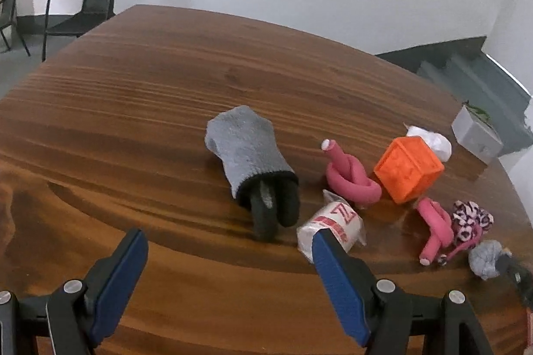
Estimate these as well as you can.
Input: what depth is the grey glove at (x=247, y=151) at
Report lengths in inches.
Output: 7.9
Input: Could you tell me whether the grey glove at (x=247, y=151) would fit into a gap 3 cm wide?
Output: Nope.
